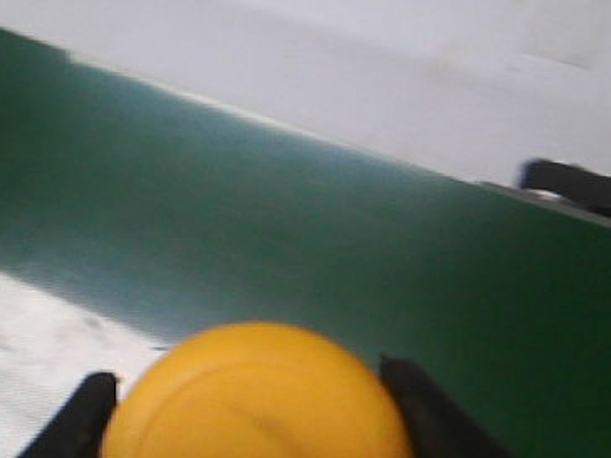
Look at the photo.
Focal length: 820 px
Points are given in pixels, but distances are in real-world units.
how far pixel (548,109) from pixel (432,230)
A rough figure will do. 114mm.
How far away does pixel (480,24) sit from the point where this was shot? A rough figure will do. 352mm.
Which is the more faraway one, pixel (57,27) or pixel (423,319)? Pixel (57,27).
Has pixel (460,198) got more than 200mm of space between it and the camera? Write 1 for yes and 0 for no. 1
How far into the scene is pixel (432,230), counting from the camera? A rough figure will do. 251mm.
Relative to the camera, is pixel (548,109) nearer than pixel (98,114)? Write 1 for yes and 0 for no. 0
